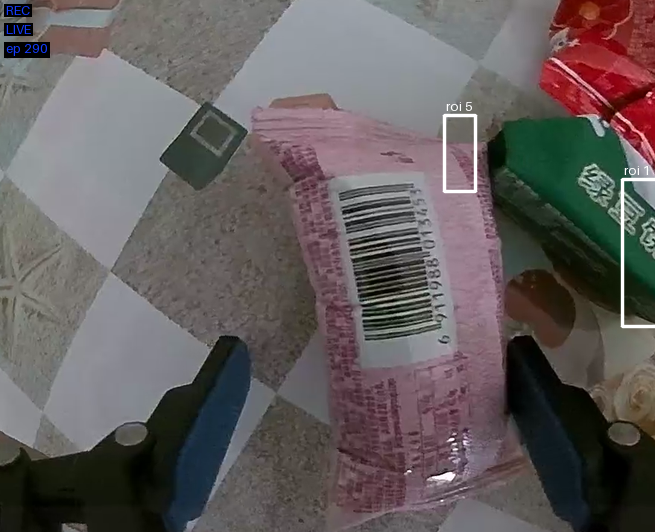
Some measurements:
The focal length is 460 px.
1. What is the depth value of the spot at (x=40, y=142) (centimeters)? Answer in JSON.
{"result_cm": 14.3}
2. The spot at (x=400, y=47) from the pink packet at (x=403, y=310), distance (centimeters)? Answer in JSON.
{"result_cm": 9.0}
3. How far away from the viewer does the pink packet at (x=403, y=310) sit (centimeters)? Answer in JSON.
{"result_cm": 9.4}
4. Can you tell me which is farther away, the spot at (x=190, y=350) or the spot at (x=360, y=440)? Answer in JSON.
{"result": "spot at (x=190, y=350)"}
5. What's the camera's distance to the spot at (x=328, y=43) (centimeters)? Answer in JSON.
{"result_cm": 13.7}
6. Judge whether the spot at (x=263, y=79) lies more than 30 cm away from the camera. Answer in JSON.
{"result": false}
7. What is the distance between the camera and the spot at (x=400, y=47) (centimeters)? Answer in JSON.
{"result_cm": 13.5}
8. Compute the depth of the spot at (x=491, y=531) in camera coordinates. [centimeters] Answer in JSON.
{"result_cm": 12.5}
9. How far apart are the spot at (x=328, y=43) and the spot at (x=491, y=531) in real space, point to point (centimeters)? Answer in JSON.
{"result_cm": 16.9}
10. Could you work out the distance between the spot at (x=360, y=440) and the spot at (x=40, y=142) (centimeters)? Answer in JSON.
{"result_cm": 14.9}
